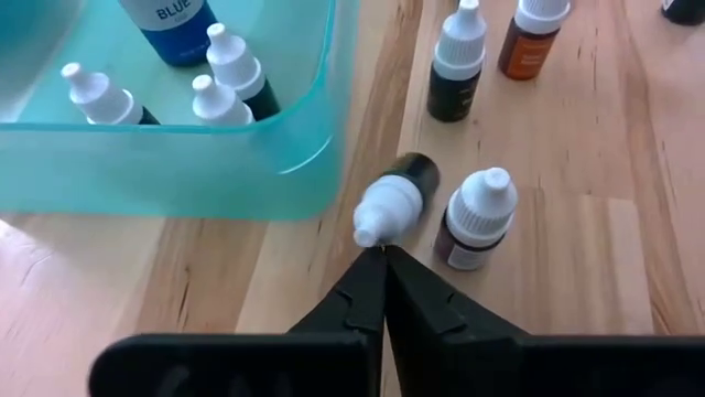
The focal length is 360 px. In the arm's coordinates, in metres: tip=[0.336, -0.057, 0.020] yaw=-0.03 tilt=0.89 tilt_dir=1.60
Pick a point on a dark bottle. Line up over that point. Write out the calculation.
Dark bottle: pixel (394, 199)
Going straight down, the gripper lands at: (388, 263)
Offset right in the picture ≈ 0.003 m
Offset up in the picture ≈ 0.014 m
Picture right, in the arm's axes = (cos(yaw), sin(yaw)) = (cos(-0.03), sin(-0.03)) = (1.000, -0.030)
Picture up, in the arm's axes = (-sin(yaw), cos(yaw)) = (0.030, 1.000)
Move = offset right * picture right + offset up * picture up = 0.003 * (1.000, -0.030) + 0.014 * (0.030, 1.000) = (0.003, 0.014) m
New position = tip + move = (0.336, -0.057) + (0.003, 0.014) = (0.339, -0.043) m
Distance to move = sqrt(0.003^2 + 0.014^2) = 0.014 m
Lined up to begin with (within 0.02 m)? 0.014 < 0.02, so yes
